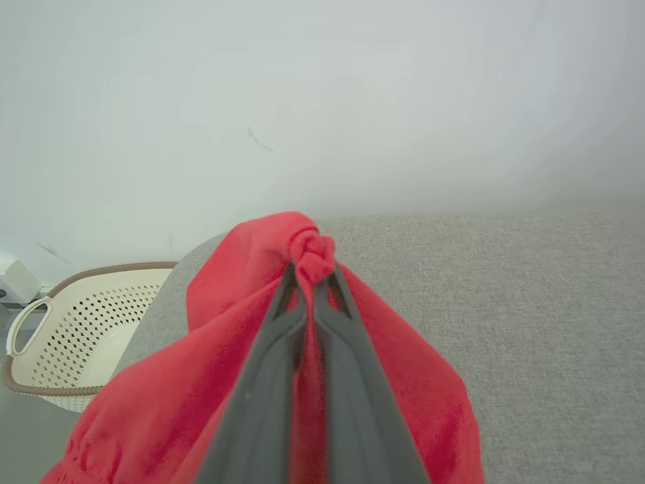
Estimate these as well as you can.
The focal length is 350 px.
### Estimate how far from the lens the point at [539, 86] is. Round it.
34 cm

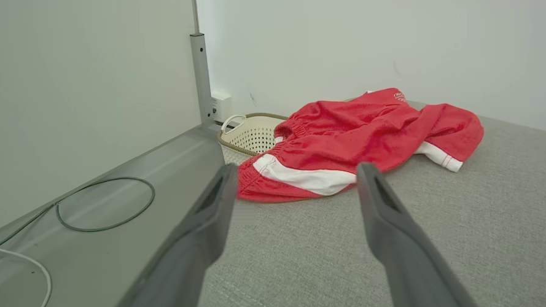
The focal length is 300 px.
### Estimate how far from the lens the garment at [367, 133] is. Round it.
32 cm

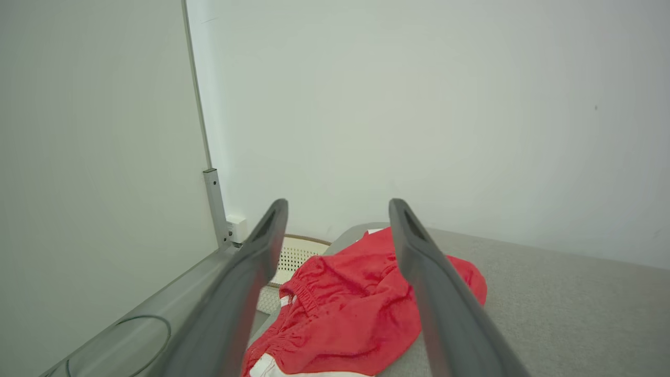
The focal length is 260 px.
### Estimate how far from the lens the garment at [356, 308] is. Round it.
26 cm

